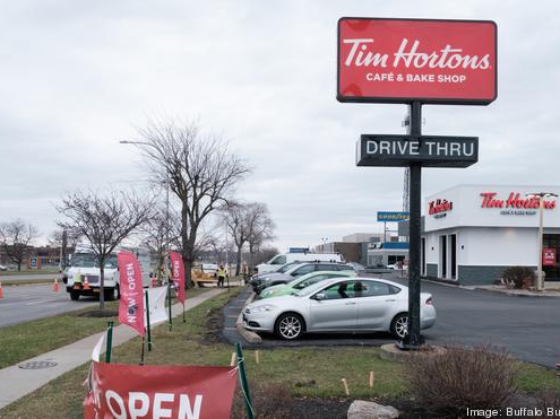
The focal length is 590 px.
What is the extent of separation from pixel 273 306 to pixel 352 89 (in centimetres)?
495

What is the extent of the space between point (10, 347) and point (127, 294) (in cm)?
302

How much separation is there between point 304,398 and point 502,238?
29.0 metres

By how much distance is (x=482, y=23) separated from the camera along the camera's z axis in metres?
10.6

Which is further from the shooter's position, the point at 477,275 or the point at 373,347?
the point at 477,275

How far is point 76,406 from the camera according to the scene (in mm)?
7022

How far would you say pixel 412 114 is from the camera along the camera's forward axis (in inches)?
417

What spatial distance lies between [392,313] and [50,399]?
7.60m

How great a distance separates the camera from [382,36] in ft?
34.6

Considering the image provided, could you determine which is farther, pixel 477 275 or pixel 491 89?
pixel 477 275

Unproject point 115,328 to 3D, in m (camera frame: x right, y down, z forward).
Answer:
(-4.24, 3.08, 15.28)

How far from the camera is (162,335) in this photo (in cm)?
1333

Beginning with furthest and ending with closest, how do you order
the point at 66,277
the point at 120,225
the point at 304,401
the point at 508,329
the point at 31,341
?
the point at 66,277 → the point at 120,225 → the point at 508,329 → the point at 31,341 → the point at 304,401

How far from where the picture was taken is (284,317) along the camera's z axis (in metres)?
12.6

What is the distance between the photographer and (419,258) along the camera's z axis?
34.5ft

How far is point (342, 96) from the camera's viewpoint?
1054cm

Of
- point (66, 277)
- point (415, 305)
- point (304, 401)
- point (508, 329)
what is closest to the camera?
point (304, 401)

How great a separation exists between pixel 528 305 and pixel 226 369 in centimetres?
2054

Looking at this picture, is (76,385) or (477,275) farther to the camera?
(477,275)

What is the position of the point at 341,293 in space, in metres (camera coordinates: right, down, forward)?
(1.35, 1.85, 12.89)

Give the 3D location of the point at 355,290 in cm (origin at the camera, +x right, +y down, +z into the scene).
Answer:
(168, 181, 1296)

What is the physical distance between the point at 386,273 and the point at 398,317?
44548mm

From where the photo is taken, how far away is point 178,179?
1214 inches
